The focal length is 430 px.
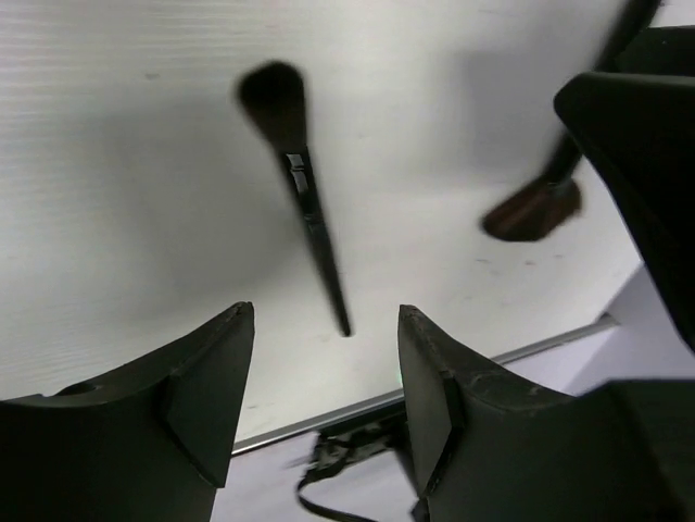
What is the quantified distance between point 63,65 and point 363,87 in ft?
0.331

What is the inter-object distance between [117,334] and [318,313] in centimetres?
10.6

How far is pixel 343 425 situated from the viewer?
1.194ft

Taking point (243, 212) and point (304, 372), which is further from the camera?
point (304, 372)

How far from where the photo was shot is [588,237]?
13.21 inches

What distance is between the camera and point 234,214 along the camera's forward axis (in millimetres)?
181

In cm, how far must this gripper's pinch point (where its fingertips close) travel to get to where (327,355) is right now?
14.4

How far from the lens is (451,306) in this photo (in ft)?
1.030

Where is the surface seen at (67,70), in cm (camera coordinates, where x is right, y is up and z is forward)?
(-7.9, 5.7, 12.3)

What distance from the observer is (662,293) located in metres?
0.115

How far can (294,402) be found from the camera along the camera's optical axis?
31.3cm

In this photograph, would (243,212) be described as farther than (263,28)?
Yes

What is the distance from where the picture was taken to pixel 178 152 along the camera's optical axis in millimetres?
154

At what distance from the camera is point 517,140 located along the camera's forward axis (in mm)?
225

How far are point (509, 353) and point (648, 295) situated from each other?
179mm

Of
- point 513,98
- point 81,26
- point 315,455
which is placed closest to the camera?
point 81,26

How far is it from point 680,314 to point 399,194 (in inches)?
5.07

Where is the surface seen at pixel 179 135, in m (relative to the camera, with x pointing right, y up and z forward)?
(-0.056, 0.046, 0.149)

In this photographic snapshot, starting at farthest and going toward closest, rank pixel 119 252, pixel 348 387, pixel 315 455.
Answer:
pixel 315 455 > pixel 348 387 > pixel 119 252

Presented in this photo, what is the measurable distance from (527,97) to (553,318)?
0.277m

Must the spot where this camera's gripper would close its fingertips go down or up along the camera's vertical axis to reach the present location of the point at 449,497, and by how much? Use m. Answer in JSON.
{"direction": "down", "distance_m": 0.028}

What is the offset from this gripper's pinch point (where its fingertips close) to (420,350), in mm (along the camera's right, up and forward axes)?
(25, -4, -44)

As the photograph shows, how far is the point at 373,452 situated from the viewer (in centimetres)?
42.0

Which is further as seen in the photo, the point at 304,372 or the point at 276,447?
the point at 276,447

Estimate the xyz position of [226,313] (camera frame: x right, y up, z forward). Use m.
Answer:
(-0.035, -0.015, 0.132)

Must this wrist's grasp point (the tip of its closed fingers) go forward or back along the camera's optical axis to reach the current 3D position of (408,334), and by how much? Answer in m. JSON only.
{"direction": "back", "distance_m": 0.026}
